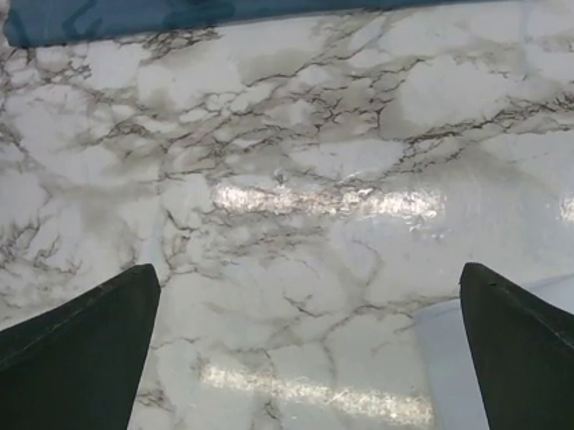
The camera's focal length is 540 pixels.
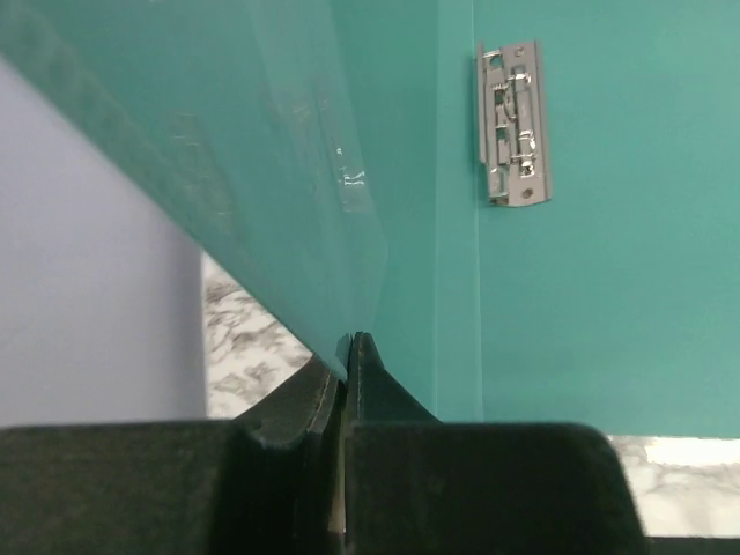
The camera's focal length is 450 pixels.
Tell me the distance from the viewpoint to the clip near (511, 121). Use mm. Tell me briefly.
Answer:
About 211 millimeters.
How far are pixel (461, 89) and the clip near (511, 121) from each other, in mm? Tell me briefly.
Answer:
Looks like 33 millimeters.
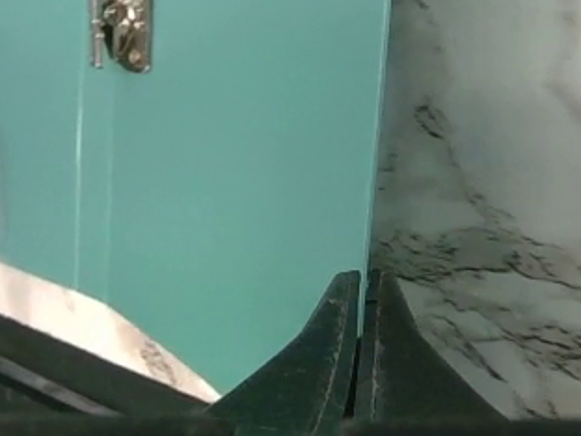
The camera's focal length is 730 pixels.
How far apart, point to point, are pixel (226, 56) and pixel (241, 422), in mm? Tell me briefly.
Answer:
Approximately 191 millimeters.
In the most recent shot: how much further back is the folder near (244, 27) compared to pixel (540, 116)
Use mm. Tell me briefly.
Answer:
Approximately 50 millimeters.
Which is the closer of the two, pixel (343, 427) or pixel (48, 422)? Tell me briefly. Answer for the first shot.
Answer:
Pixel (48, 422), it seems.
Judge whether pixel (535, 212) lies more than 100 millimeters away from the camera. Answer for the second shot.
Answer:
Yes.
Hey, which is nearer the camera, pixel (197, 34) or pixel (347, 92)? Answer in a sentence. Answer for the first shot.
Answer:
It's pixel (347, 92).
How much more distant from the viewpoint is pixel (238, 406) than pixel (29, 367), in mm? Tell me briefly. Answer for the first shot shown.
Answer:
272 millimeters, approximately.
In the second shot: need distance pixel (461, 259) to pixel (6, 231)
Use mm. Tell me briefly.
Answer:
Roughly 316 millimeters in a straight line.
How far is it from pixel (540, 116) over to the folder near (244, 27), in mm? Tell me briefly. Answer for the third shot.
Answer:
About 104 millimeters.
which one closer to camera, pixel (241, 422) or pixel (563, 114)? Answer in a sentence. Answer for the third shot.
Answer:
It's pixel (241, 422).
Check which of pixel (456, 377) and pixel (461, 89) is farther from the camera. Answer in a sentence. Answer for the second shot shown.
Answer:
Pixel (461, 89) is farther.
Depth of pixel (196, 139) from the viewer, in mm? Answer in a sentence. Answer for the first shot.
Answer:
It's roughly 392 millimeters from the lens.
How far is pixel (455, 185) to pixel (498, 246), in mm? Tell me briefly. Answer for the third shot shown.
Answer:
Looks like 22 millimeters.
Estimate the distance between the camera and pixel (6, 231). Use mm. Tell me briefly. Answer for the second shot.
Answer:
312 millimeters, roughly.
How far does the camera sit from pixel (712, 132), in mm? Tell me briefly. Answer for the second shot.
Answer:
188 millimeters.
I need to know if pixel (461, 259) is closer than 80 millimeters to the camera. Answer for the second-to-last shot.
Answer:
No.
